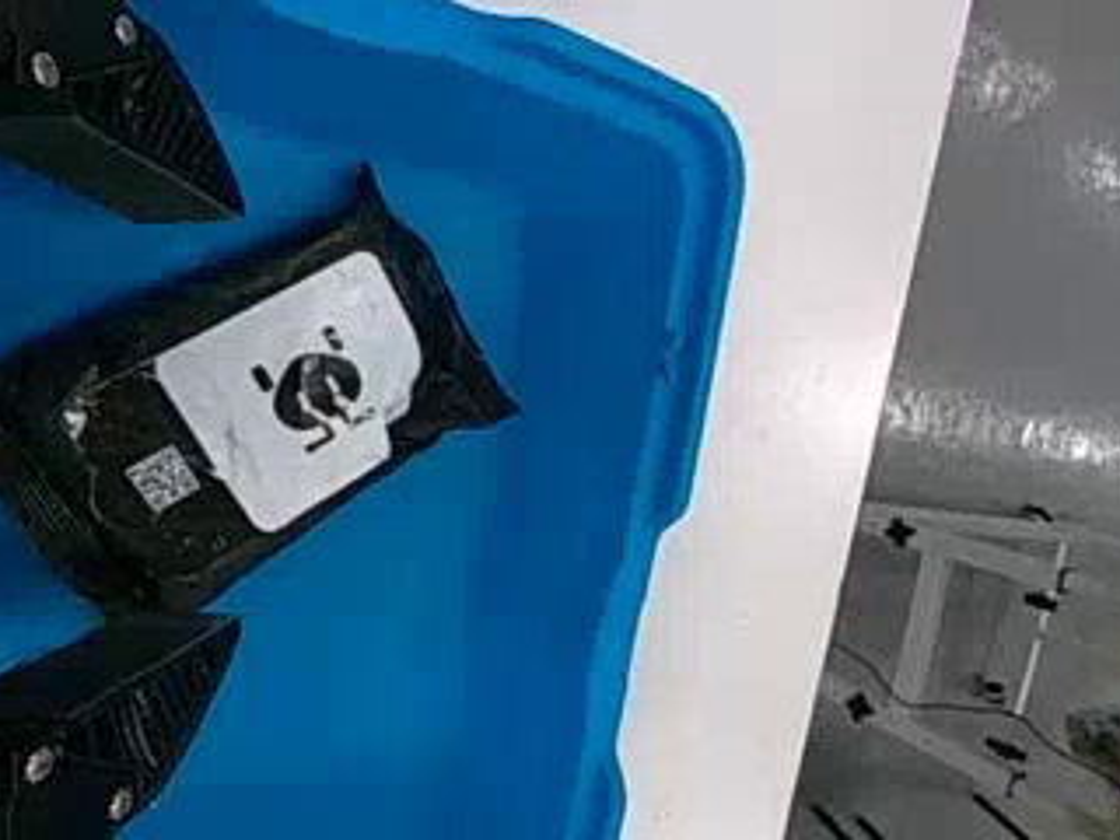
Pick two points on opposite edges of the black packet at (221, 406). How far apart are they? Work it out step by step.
Actual size ≈ 13.1 cm
Endpoints: (18, 519), (443, 283)
Size in the image = √((443 - 18)² + (519 - 283)²) = 486 px
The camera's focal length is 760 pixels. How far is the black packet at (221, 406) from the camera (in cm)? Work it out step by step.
Distance from the camera = focal length × actual size / size in the image = 760 × 13.1 / 486 = 20.5 cm
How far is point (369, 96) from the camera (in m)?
0.197
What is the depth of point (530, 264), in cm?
26.2
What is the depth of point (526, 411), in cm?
26.4
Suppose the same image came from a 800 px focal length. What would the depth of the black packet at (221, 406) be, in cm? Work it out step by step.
Distance from the camera = focal length × actual size / size in the image = 800 × 13.1 / 486 = 21.6 cm
